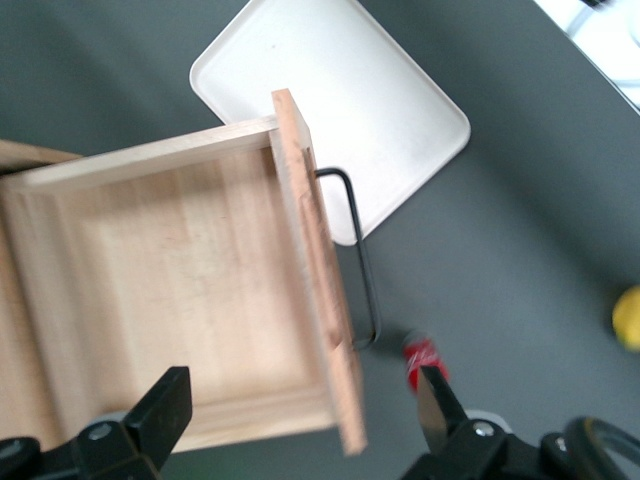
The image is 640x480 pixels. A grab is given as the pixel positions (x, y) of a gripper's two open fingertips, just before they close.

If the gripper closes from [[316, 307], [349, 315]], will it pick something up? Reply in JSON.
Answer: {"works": false, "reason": "misses"}

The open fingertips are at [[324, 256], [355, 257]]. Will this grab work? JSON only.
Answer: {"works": false, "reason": "misses"}

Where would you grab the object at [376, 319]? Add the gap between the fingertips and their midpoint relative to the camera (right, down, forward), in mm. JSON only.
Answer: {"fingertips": [[338, 222], [376, 233]], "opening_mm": 52, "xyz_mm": [44, -17, 518]}

